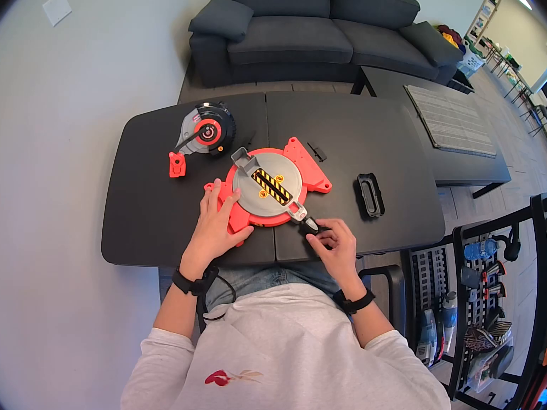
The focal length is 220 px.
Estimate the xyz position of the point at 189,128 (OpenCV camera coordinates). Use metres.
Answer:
(-0.193, -0.178, 0.453)

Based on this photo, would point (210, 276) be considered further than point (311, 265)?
No

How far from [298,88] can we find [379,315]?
1.497 m

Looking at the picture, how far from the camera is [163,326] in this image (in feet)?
1.062

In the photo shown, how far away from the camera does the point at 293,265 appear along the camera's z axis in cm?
54.0

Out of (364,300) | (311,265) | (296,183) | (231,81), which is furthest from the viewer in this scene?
(231,81)

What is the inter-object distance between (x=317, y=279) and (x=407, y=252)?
807mm

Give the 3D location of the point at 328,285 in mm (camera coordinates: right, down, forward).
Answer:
(133, 192, 484)

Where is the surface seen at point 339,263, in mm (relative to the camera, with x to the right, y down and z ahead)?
(125, 112, 392)

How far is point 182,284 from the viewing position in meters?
0.345

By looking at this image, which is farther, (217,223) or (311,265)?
(311,265)

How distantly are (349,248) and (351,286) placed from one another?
0.247ft

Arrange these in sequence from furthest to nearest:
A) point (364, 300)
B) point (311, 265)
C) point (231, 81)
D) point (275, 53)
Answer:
point (231, 81)
point (275, 53)
point (311, 265)
point (364, 300)

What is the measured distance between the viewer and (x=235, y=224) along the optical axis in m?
0.438

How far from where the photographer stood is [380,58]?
1.163 meters

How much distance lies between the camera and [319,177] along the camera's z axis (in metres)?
0.474

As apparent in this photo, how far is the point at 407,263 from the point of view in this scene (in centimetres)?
100.5

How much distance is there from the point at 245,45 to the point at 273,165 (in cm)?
108.2

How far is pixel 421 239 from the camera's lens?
0.459 metres

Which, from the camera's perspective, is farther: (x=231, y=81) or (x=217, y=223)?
(x=231, y=81)

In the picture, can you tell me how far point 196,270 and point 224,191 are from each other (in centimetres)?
17.6

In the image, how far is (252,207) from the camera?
1.469ft

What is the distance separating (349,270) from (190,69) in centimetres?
160.3
